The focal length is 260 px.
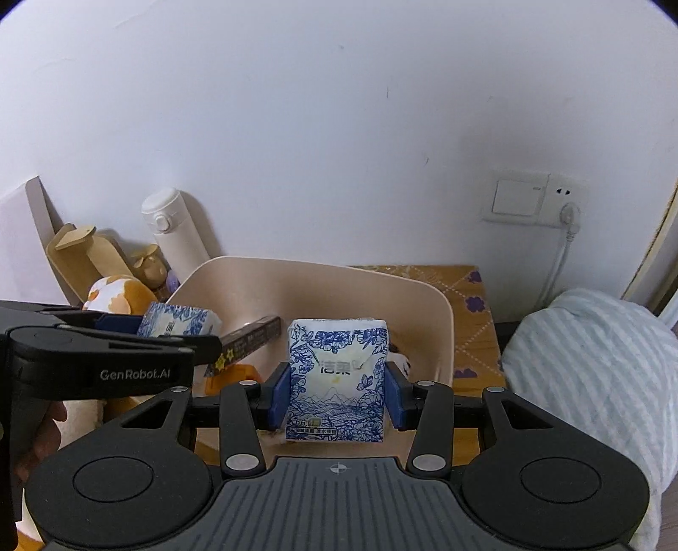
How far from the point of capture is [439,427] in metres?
0.062

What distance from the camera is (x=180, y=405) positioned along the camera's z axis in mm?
67

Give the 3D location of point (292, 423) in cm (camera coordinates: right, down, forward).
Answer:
(-2.3, 6.5, 11.3)

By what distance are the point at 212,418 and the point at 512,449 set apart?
0.091 m

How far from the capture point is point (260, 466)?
0.158 feet

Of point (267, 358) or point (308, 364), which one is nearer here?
point (308, 364)

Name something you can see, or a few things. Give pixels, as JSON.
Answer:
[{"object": "striped blanket", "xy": [593, 365]}, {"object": "dark box", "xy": [250, 341]}, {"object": "bin", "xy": [441, 322]}, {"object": "orange block", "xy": [233, 377]}]

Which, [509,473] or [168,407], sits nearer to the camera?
[509,473]

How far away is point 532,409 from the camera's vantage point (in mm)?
63

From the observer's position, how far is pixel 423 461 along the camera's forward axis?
0.050 metres

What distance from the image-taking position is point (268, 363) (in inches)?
11.81

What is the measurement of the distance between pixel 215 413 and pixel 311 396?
49 mm

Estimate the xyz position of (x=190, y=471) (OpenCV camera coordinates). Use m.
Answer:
(-0.034, 0.042, 0.042)

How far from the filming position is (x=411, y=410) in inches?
3.19

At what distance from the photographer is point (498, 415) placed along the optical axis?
0.063 metres

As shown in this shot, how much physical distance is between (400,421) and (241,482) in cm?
5.9

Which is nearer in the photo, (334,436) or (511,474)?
(511,474)
